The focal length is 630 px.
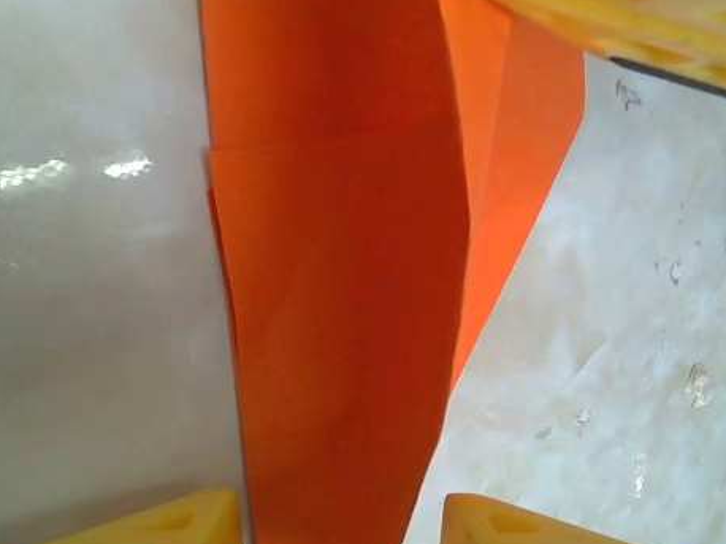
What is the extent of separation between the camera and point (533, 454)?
0.147 metres

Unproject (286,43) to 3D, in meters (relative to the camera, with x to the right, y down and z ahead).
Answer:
(-0.011, -0.032, 0.087)

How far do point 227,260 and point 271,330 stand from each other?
0.041 ft

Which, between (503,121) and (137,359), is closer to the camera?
(137,359)

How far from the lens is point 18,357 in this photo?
7.6cm

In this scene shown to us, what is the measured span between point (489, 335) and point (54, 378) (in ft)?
0.283

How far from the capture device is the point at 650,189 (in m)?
0.171

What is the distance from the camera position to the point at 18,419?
77 millimetres

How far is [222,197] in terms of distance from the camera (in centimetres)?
9.1

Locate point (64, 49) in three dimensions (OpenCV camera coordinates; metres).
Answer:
(-0.037, -0.028, 0.077)

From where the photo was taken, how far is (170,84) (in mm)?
86

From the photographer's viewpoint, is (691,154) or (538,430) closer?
(538,430)

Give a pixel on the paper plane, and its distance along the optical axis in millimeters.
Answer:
(341, 305), 90 millimeters

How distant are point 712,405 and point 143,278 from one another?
194mm

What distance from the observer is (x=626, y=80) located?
15.9 centimetres

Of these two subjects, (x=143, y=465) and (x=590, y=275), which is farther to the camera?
(x=590, y=275)

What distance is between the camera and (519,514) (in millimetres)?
82
